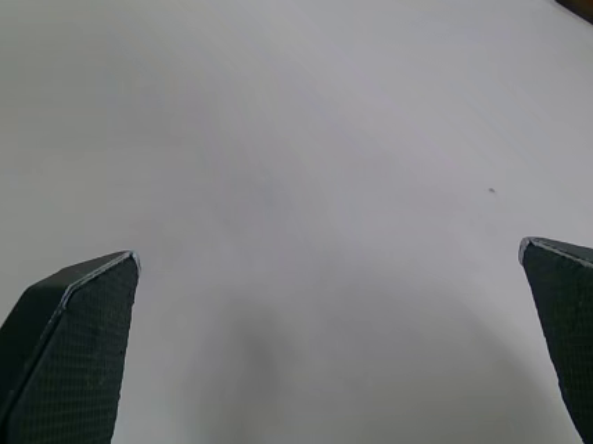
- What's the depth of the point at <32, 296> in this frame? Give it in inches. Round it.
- Around 3 in
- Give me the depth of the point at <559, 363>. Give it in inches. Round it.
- Around 4 in
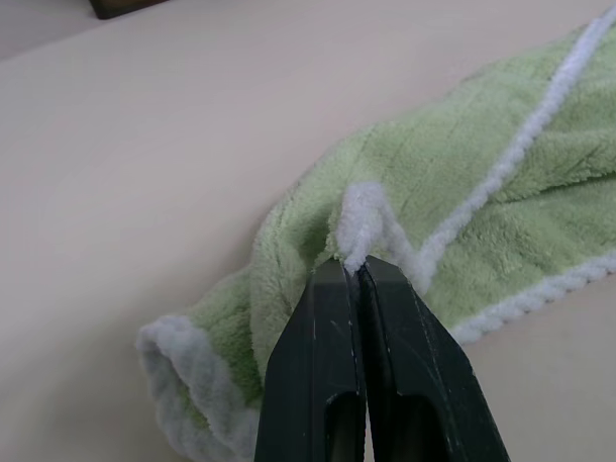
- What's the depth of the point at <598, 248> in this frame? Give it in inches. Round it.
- Around 6 in
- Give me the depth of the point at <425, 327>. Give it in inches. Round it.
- Around 3 in
